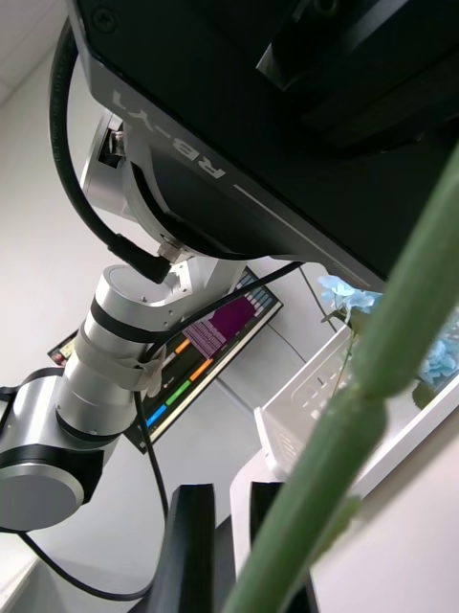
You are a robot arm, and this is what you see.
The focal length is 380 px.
Which is the far one, pixel (114,67) or pixel (26,78)?
Answer: pixel (26,78)
Is pixel (370,540) or pixel (96,87) the nearer one?
Answer: pixel (96,87)
Give the 3D distance separating pixel (177,114) and pixel (96,87). Answer in mm.
Answer: 20 mm
Which is the far one, pixel (177,114) or pixel (143,527)?
Answer: pixel (143,527)
is pixel (205,445) further away than 4000 mm from cam
True or false?
Answer: false
Now find how far pixel (114,67) is from pixel (370,540). Answer in mm.
Answer: 510 mm
If I drew a straight line from pixel (205,445) to pixel (143,527), how long would it be, in mm?
Answer: 665 mm
